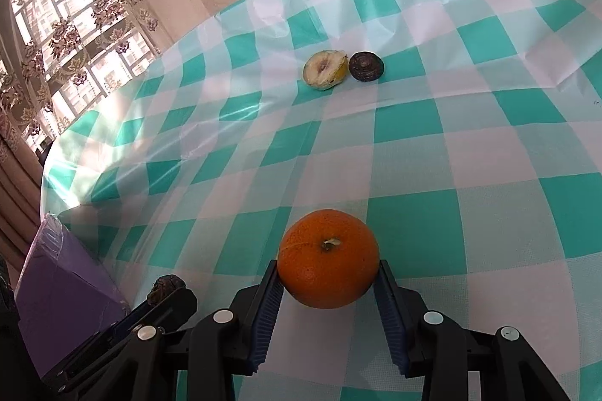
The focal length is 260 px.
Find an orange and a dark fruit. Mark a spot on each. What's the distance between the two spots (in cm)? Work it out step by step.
Orange: at (327, 259), depth ≈ 9.8 cm
Dark fruit: at (365, 67), depth ≈ 27.5 cm
Gap in the image plane ≈ 18.4 cm
Depth gap = 27.5 - 9.8 = 17.7 cm
Total distance = sqrt(gap in the image plane^2 + depth gap^2) = sqrt(18.4^2 + 17.7^2) = 25.5 cm
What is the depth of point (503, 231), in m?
0.118
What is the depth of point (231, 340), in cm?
6.7
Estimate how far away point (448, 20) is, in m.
0.239
